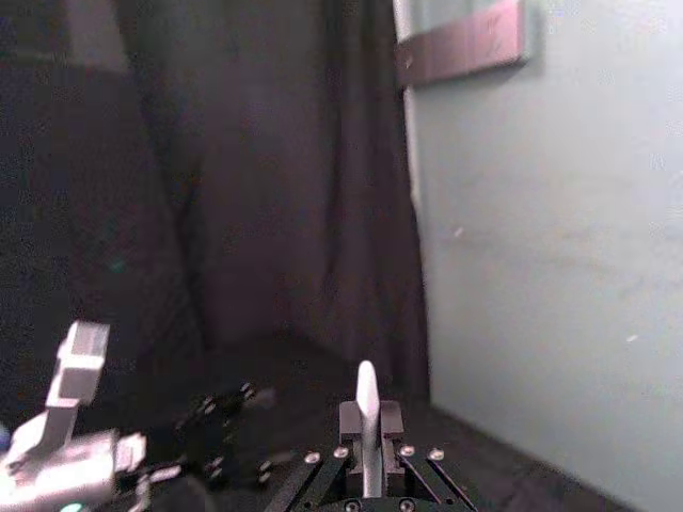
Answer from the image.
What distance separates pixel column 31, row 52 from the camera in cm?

62.1 cm

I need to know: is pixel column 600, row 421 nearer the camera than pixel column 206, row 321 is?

yes

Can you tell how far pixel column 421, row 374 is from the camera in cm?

99.1 cm

